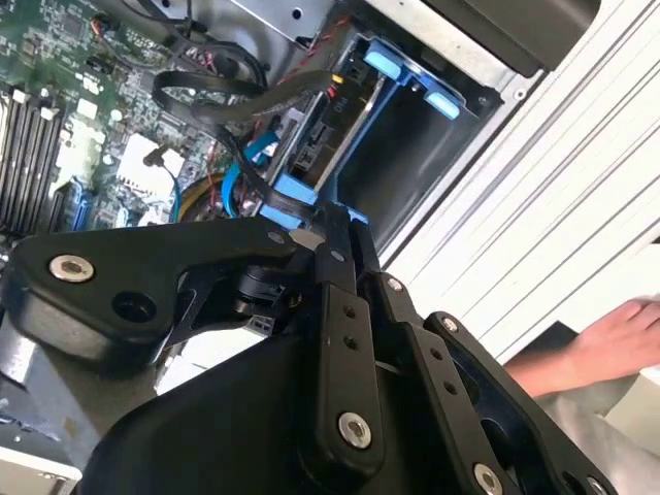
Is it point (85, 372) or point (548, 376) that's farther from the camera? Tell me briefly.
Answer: Point (548, 376) is further.
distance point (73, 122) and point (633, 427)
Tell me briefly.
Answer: It comes to 46.0 inches.
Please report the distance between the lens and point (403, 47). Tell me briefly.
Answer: Estimated at 6.8 inches.
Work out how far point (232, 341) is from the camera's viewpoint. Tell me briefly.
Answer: Roughly 10.0 inches.
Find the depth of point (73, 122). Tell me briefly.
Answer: It's 12.8 inches away.
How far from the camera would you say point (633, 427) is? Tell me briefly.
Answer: Its depth is about 35.4 inches.
